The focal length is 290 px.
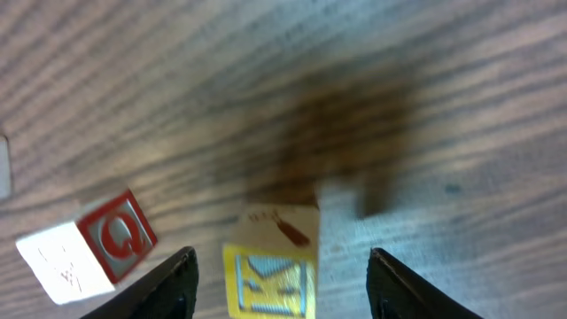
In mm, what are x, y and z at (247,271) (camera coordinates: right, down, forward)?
(-10, 36, 90)

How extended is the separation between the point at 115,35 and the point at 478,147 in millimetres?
137

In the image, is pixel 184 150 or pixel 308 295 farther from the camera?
pixel 184 150

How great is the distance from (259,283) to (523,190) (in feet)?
0.31

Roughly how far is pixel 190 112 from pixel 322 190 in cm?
6.0

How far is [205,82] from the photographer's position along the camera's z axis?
107mm

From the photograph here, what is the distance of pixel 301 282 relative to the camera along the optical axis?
0.09 metres

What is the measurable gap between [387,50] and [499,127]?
4.5cm

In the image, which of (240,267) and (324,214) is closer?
(240,267)

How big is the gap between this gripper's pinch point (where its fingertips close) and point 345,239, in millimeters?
34

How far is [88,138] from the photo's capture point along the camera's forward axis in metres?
0.12

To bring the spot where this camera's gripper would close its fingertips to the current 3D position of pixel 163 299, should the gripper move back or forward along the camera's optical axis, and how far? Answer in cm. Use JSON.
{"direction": "back", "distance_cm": 2.6}

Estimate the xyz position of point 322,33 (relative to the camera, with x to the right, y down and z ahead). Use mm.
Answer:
(14, -42, 95)

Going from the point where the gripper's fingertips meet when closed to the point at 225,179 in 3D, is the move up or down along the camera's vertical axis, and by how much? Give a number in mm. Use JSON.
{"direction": "up", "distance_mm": 26}

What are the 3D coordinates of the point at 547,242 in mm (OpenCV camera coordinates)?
(96, 30, 102)

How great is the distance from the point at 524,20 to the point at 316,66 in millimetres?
63

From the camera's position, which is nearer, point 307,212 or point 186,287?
point 186,287

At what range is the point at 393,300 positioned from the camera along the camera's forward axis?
7.4 centimetres

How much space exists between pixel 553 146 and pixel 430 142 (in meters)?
0.04

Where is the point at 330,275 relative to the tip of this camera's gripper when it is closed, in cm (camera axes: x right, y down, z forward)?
(2.1, 1.5, 2.7)

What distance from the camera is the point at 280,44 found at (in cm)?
9.8

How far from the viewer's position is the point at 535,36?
0.09 meters

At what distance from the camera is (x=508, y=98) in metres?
0.09

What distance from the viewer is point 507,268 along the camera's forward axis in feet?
0.35

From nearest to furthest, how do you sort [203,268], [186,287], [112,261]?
[186,287], [112,261], [203,268]

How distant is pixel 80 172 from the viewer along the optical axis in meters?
0.13

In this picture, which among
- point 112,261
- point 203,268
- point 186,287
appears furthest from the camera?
point 203,268
